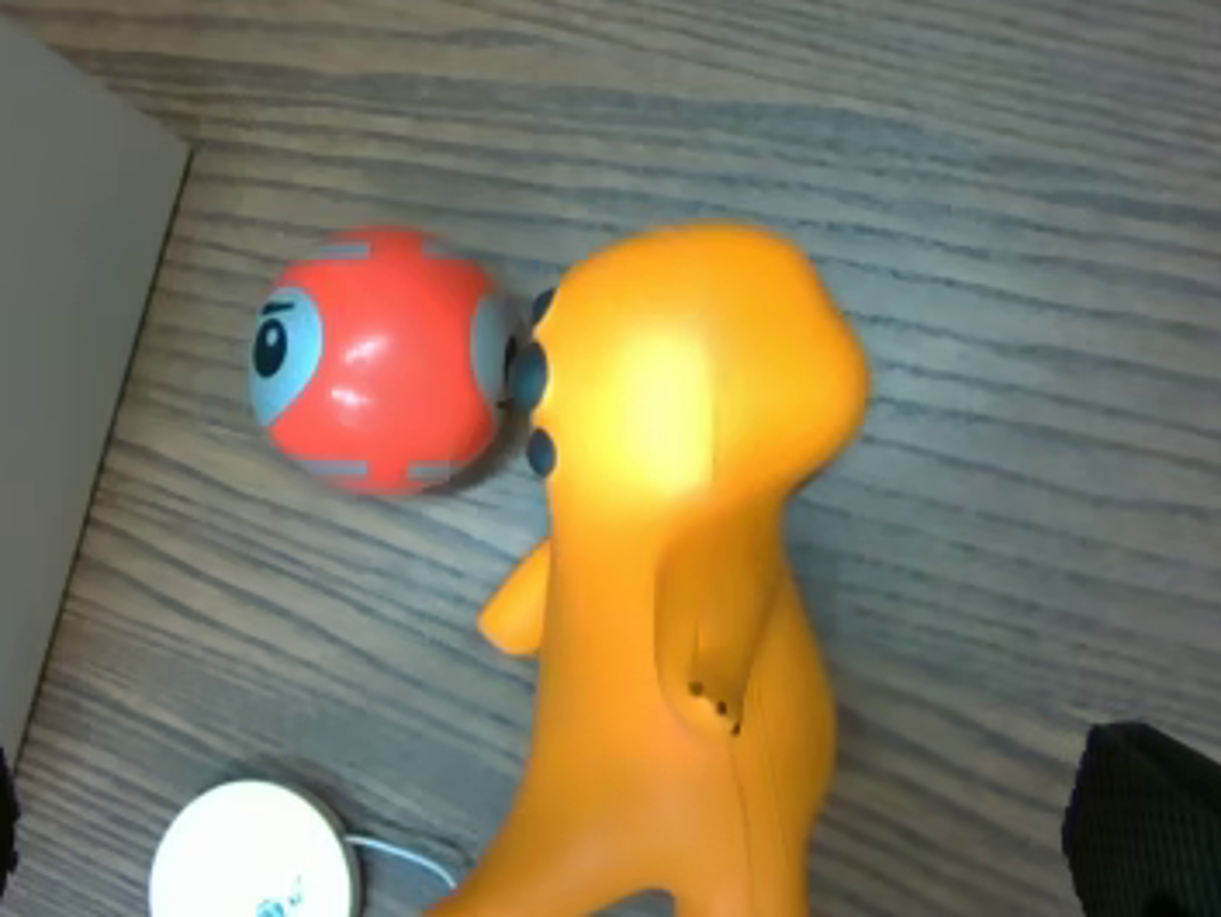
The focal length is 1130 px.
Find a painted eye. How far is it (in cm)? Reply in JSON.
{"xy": [292, 330], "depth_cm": 22.8}
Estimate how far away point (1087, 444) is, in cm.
25.2
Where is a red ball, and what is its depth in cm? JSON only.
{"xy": [382, 347], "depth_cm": 22.6}
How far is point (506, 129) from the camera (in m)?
0.284
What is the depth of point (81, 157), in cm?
25.5
